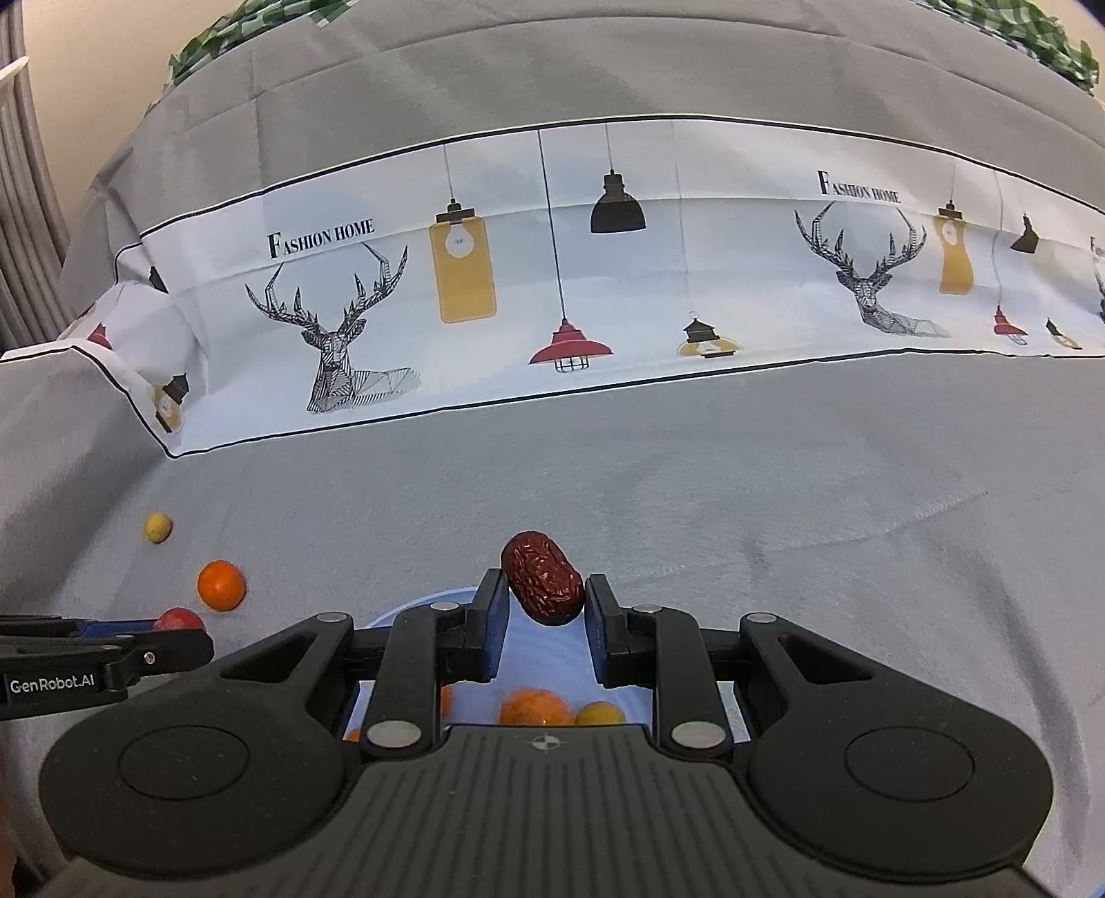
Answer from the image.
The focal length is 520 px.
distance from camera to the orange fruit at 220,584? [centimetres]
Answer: Approx. 30.3 cm.
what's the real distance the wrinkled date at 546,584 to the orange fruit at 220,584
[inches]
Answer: Approx. 11.4 in.
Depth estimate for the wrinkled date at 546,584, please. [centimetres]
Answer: Approx. 13.8 cm.
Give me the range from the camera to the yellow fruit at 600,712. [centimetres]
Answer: Approx. 22.5 cm.
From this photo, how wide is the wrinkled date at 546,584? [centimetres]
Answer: Approx. 1.8 cm.
